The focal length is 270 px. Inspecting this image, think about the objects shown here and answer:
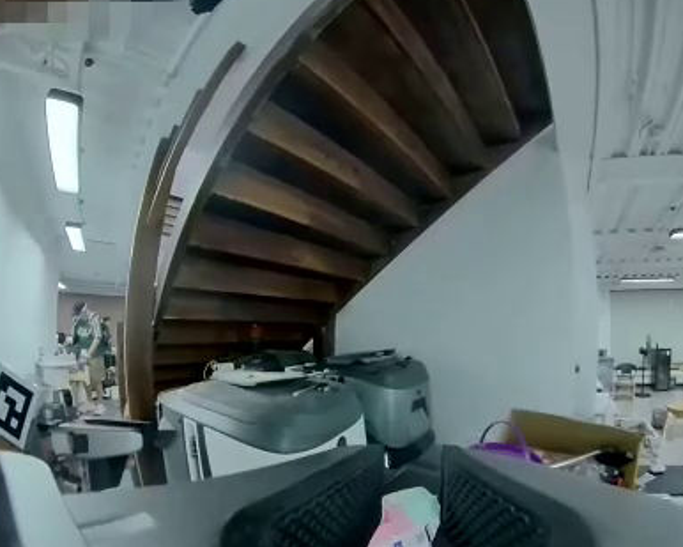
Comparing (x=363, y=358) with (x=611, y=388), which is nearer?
(x=363, y=358)

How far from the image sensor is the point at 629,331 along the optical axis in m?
3.343

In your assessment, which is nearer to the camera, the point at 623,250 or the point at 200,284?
the point at 200,284

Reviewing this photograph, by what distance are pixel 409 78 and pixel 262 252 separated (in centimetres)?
101.9

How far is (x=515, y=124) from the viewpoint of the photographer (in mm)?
1175

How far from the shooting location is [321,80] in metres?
0.843

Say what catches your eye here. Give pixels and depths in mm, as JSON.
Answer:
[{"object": "bag", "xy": [395, 533], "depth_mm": 303}]

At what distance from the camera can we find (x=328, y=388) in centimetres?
77.2

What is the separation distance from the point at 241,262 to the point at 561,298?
68.75 inches

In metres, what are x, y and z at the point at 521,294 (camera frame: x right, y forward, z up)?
(0.956, 1.217, -0.091)

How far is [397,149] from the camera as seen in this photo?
1171 mm

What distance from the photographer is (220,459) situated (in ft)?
1.959

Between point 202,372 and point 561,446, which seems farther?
point 202,372

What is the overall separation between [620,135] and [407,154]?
1.545m

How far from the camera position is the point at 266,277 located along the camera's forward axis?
1.643 m

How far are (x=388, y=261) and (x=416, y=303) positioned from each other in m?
0.365

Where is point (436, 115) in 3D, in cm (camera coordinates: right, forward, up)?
(39.1, 110.2, 73.4)

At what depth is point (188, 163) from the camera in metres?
1.419
